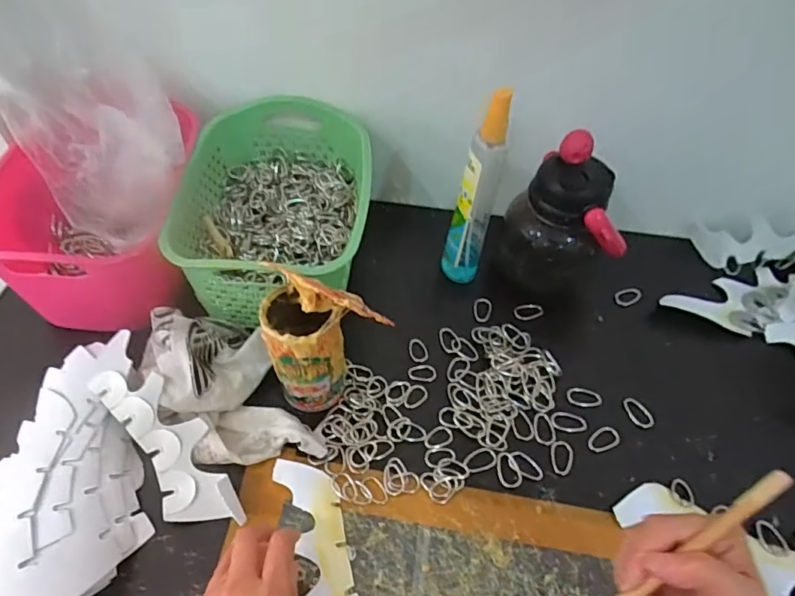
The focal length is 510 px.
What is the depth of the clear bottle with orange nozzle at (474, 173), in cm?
54.0
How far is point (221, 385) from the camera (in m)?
0.454
